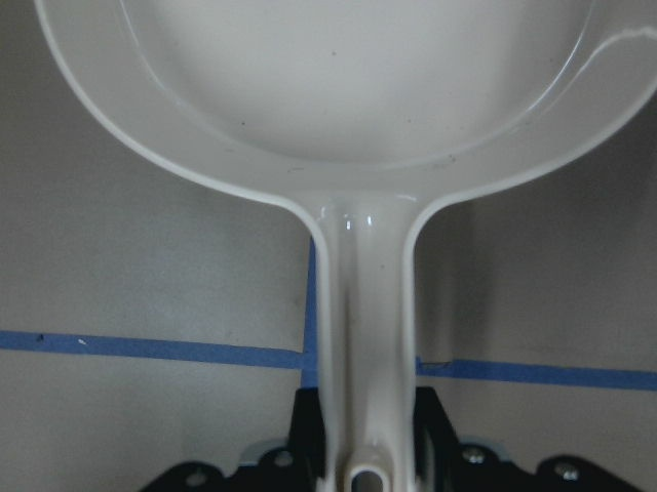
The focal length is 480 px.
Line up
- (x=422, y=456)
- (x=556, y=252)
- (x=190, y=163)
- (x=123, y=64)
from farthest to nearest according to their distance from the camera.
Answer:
(x=556, y=252), (x=123, y=64), (x=190, y=163), (x=422, y=456)

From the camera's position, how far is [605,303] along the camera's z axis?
0.763ft

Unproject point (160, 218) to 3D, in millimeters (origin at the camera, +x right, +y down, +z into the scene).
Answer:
(-82, -14, 232)

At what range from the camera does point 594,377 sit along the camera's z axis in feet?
0.78

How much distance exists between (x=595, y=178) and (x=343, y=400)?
0.17 m

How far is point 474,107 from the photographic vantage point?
0.653 ft

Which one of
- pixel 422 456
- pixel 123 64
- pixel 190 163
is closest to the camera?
pixel 422 456

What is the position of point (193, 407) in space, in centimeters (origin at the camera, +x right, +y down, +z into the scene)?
(-7.0, 8.2, 24.5)

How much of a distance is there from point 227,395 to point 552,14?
22.7 cm

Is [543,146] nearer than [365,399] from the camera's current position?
No

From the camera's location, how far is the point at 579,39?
0.19 meters

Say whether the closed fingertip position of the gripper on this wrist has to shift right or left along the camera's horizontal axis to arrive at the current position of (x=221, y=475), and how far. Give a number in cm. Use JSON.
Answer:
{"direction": "left", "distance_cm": 3.7}

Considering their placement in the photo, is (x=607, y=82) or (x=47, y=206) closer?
(x=607, y=82)

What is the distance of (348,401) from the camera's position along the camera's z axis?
14.7 cm

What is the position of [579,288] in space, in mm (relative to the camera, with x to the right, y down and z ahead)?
(122, 20, 232)

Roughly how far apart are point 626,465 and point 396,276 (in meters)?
0.19

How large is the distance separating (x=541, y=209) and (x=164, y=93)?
17.7 cm

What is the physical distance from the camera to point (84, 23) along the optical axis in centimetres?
16.8

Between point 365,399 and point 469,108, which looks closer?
point 365,399

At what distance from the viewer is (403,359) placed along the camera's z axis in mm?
148

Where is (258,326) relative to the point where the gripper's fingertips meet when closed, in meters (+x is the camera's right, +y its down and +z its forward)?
(-0.048, -0.018, 0.078)

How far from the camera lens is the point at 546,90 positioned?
0.20m

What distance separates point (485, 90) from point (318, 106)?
69mm

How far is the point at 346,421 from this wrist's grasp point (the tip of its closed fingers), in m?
0.02

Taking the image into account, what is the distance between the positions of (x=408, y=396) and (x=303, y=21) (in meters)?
0.15

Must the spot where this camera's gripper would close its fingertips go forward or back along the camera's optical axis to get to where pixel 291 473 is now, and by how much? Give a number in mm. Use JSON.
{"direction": "back", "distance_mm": 53}

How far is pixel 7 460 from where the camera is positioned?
25.1 centimetres
